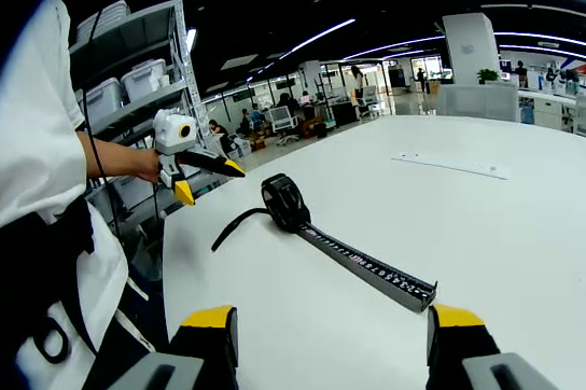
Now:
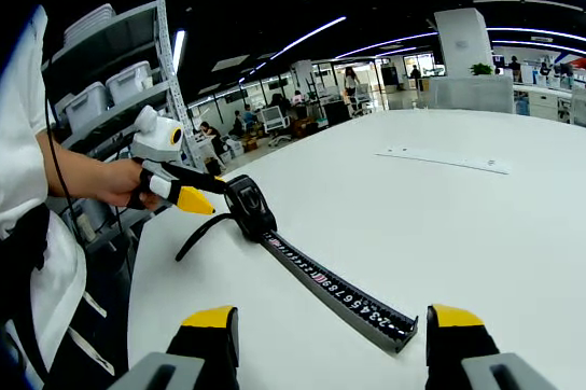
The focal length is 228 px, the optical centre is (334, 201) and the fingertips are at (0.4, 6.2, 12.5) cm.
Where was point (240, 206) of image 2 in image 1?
[280, 200]
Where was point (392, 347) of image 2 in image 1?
[419, 307]
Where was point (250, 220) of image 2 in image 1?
[288, 213]
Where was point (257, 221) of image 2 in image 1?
[295, 214]
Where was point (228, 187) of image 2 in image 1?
[269, 184]
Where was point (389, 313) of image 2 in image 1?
[416, 283]
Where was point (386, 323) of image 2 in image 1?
[413, 289]
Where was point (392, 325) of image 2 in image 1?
[418, 290]
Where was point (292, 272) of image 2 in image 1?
[331, 256]
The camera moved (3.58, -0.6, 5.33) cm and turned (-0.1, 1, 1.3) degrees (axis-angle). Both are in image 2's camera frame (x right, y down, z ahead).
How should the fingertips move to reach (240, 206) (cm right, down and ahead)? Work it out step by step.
Same point in image 1: (280, 200)
Lens distortion: too large to triangulate
Depth by eye ≈ 28.7 cm
Right of the camera ≈ -12.4 cm
Down from the camera ≈ 0.7 cm
From the fingertips = (right, down, depth) − fingertips = (-12.4, 0.7, 28.7) − (0.4, 6.2, 12.5) = (-12.8, -5.5, 16.2) cm
Between the fingers? no
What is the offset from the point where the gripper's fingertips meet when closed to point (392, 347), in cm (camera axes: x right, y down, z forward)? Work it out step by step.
Same point in image 1: (419, 307)
Lens distortion: too large to triangulate
Depth by eye ≈ 13.2 cm
Right of the camera ≈ 4.1 cm
Down from the camera ≈ 10.2 cm
From the fingertips = (right, down, depth) − fingertips = (4.1, 10.2, 13.2) − (0.4, 6.2, 12.5) = (3.7, 4.0, 0.7) cm
Between the fingers? no
